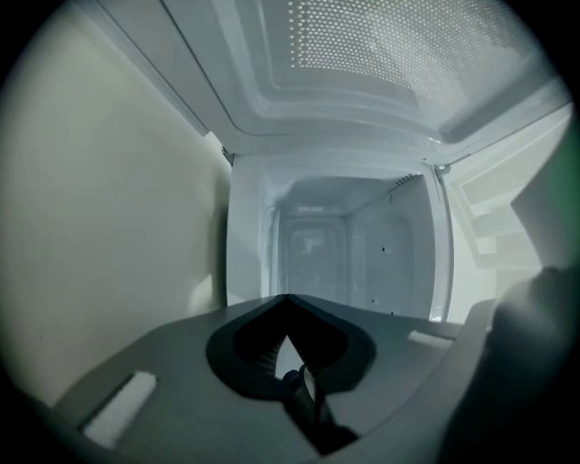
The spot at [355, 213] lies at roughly 11.8 inches from the camera.
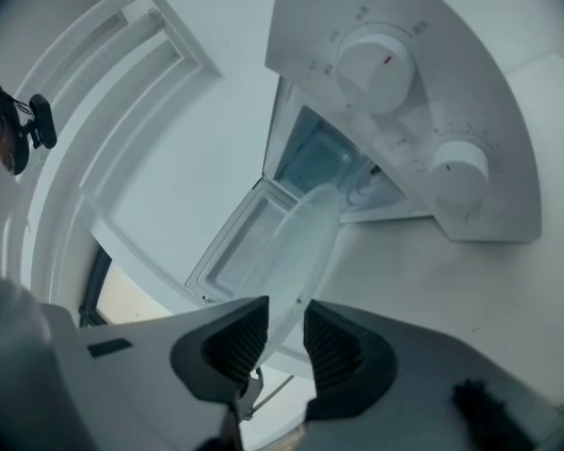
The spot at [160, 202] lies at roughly 23.9 inches from the camera.
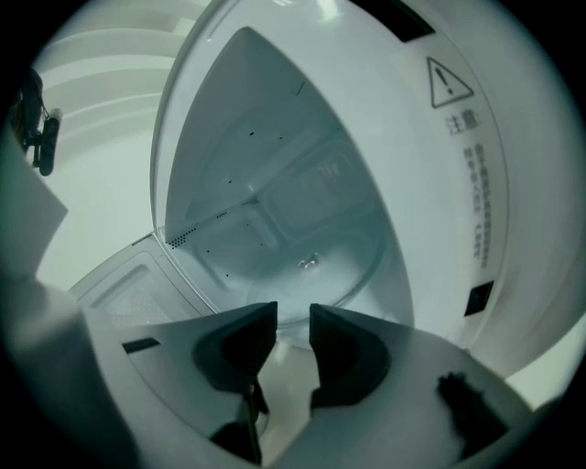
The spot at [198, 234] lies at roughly 9.2 inches from the camera.
